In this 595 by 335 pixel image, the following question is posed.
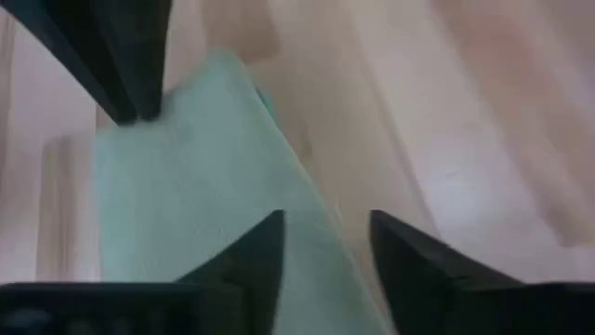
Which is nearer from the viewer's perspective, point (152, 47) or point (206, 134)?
point (152, 47)

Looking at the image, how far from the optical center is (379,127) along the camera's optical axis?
15.7cm

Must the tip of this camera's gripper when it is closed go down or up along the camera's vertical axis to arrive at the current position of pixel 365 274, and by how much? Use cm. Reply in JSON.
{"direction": "down", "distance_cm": 2.9}

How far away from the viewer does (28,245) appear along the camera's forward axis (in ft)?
0.601

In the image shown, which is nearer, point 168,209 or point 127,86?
point 127,86

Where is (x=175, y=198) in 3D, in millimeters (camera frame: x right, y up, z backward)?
(-68, -15, -165)

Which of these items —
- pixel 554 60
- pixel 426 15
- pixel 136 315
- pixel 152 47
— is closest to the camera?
pixel 136 315

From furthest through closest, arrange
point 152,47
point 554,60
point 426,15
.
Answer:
point 426,15, point 554,60, point 152,47

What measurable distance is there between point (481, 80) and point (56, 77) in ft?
0.933

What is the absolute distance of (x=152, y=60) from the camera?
13.0 cm

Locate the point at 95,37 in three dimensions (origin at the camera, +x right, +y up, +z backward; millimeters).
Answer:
(-83, 54, -121)

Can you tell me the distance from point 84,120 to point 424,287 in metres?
0.230

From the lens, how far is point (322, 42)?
181mm

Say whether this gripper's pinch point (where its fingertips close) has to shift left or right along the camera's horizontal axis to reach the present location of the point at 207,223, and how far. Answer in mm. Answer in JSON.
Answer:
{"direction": "left", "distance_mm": 59}

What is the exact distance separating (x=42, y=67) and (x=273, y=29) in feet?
0.609

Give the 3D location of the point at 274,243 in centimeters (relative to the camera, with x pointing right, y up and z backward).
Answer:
(-0.6, -1.9, -8.0)

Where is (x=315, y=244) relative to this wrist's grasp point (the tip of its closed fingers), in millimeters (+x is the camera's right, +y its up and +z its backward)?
(-2, -17, -38)

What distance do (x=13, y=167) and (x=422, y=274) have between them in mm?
263

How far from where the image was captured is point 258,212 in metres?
0.157

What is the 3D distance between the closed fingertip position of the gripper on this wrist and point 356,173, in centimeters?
5.1

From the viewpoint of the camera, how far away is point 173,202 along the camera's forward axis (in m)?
0.165

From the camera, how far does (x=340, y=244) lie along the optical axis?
14.5 cm

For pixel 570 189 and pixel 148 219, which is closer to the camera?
pixel 570 189

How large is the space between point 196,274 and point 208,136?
0.120m

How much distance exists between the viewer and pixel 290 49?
18.5 cm

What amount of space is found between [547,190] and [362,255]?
0.283 feet

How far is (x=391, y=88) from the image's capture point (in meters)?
0.162
